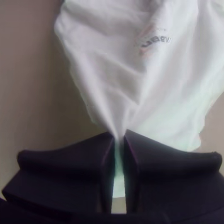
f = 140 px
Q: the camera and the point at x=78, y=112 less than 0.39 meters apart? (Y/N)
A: Y
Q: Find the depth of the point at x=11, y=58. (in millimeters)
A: ~175 millimeters
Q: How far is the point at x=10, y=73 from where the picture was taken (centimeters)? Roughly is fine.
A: ~17 centimeters
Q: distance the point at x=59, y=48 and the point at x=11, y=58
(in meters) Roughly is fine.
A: ~0.09 meters
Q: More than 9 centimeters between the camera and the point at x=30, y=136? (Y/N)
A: Y
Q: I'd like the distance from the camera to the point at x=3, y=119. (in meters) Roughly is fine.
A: ~0.17 meters
